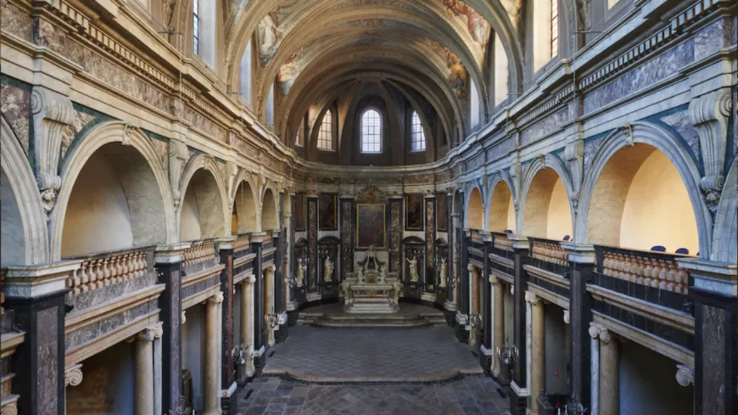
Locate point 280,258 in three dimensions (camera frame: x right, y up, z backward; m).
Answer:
(-3.59, -2.06, -18.06)

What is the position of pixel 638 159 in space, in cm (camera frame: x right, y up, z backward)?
(454, 80, -752)

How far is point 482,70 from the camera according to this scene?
49.5 feet

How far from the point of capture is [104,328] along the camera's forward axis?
21.0 feet

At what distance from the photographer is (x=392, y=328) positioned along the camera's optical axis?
20.0 meters

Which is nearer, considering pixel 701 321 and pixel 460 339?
pixel 701 321

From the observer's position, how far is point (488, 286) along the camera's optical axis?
1477cm

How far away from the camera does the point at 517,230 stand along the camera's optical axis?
1194 cm

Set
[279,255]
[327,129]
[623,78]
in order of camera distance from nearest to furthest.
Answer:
[623,78] → [279,255] → [327,129]

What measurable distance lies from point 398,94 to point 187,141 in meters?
17.9

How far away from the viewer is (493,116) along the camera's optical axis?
1343cm

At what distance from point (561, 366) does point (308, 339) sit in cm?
1034

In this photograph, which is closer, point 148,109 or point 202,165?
point 148,109

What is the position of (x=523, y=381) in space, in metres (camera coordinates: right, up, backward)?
(4.03, -4.53, -11.61)

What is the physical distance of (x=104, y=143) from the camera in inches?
244

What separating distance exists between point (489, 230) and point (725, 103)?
10.0 meters

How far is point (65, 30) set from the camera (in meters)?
5.27

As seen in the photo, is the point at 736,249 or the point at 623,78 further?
the point at 623,78

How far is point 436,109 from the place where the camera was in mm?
21891

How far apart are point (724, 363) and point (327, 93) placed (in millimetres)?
21448

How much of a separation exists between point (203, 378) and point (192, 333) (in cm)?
118

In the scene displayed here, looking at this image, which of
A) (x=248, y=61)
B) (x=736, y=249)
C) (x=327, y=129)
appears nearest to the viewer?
(x=736, y=249)

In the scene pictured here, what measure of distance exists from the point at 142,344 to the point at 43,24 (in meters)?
5.13
